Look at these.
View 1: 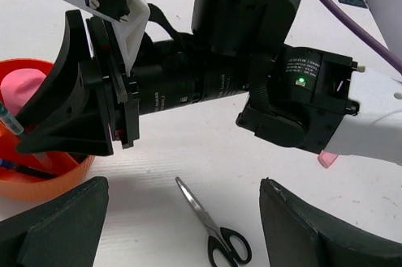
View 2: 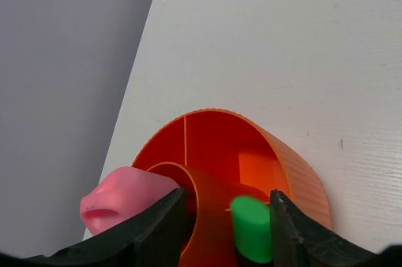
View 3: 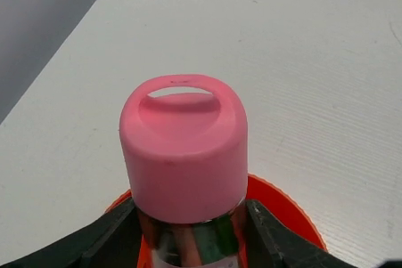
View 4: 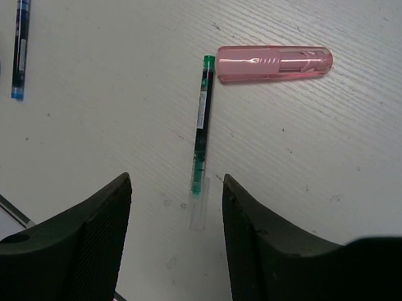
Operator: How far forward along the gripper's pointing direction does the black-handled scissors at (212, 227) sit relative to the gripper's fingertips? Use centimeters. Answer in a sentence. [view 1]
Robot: Counting only the direction the gripper points, the black-handled scissors at (212, 227) are ahead of the jaw tips by 11.8 centimetres.
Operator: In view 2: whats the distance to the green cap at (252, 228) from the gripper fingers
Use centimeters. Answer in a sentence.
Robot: The separation between the fingertips and the green cap at (252, 228) measures 3.2 centimetres.
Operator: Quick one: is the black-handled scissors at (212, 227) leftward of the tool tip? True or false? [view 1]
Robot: false
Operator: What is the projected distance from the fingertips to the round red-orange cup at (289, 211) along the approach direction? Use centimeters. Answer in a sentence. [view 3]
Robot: The round red-orange cup at (289, 211) lies ahead of the gripper tips, along the gripper axis, by 2.8 centimetres.
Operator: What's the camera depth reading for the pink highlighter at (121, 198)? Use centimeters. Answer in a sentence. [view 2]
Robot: The distance between the lens and the pink highlighter at (121, 198) is 14.7 centimetres.
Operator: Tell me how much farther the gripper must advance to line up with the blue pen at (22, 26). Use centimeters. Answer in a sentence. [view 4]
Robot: Counting only the direction the gripper points, the blue pen at (22, 26) is ahead of the jaw tips by 20.2 centimetres.
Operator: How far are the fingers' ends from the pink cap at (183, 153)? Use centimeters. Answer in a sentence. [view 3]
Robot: Measured at the fingertips, my distance to the pink cap at (183, 153) is 4.8 centimetres.
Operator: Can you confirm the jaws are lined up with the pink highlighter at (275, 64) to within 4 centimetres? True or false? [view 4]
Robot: false
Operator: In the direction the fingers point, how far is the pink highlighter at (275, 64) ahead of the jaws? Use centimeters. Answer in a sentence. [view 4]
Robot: Along the tool axis, the pink highlighter at (275, 64) sits beyond the tool tip by 11.6 centimetres.
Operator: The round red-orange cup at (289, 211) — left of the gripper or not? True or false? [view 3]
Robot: false
